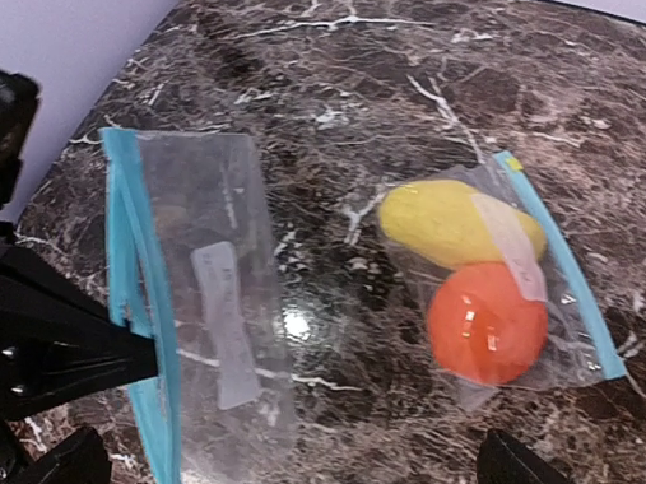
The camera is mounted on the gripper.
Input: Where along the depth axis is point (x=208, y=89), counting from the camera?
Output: 19.7 inches
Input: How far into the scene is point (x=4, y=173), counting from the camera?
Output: 5.0 inches
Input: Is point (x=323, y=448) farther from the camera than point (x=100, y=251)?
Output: Nope
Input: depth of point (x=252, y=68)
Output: 19.4 inches
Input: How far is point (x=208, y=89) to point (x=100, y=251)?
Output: 9.2 inches
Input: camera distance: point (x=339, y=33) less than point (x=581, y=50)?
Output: Nope
